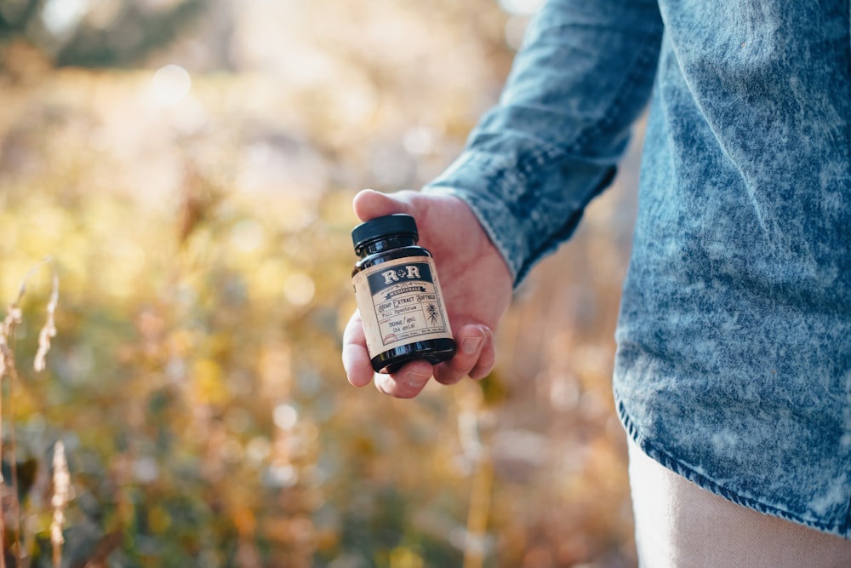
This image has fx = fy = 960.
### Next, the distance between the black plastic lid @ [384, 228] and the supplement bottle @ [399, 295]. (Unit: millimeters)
Best guess: 40 millimetres.

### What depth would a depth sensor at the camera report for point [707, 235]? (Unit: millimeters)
It's roughly 475 millimetres from the lens.

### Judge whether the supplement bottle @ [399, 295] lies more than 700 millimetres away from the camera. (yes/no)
no

